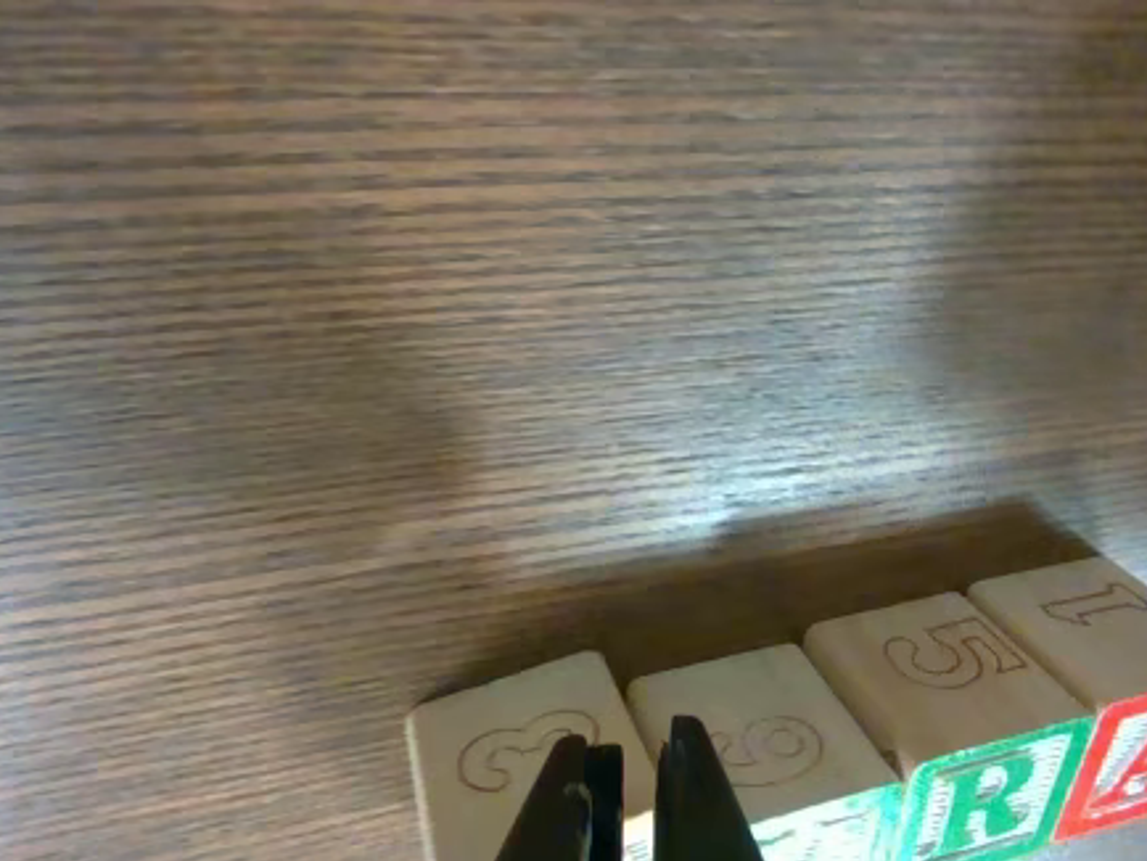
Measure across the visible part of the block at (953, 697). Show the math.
True size ~ 4.1 cm
Edges: (920, 600), (1009, 860)
Apparent size = sqrt((1009 - 920)**2 + (860 - 600)**2) = 275 px
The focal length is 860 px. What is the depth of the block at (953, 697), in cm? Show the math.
Depth = focal length * true size / apparent size = 860 * 4.1 / 275 = 12.8 cm
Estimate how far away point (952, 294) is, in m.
0.117
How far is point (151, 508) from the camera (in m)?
0.098
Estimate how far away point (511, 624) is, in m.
0.121
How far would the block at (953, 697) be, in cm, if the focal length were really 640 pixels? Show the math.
Depth = focal length * true size / apparent size = 640 * 4.1 / 275 = 9.5 cm
